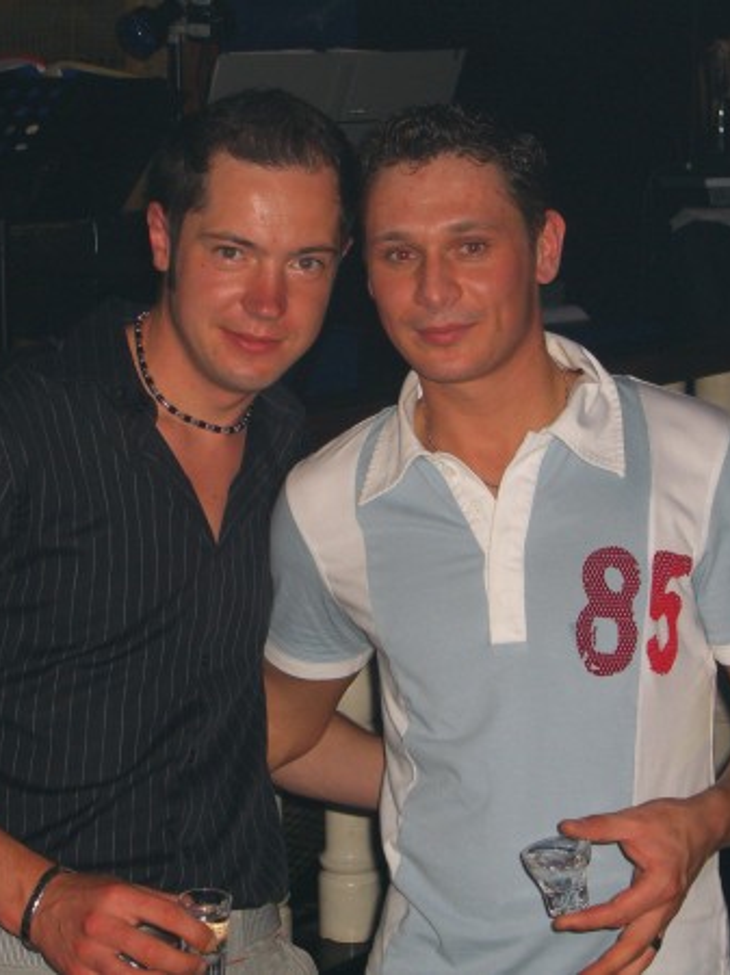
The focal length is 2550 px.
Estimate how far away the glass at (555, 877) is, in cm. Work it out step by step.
Endpoints: (555, 835), (555, 919)
Physical span ≈ 6.4 cm
Apparent span = 919 − 835 = 84 px
Distance from the camera = focal length × physical span / apparent span = 2550 × 6.4 / 84 = 194.3 cm
